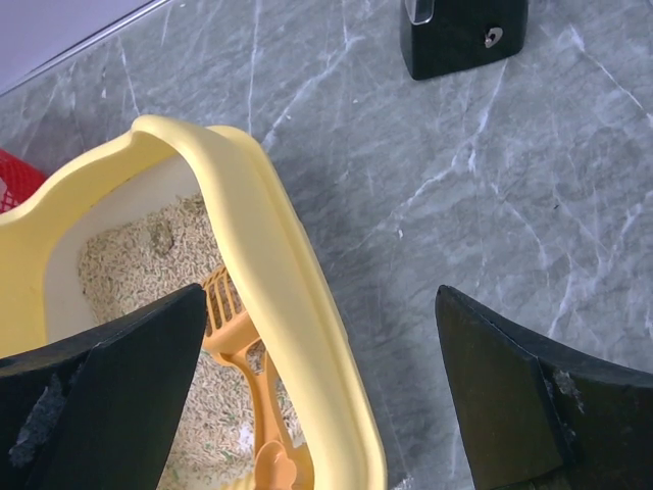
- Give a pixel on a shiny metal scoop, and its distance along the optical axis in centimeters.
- I can't spot any shiny metal scoop.
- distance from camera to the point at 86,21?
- I'd say 59.3 centimetres.
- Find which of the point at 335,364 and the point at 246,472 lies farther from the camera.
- The point at 246,472, it's more distant.
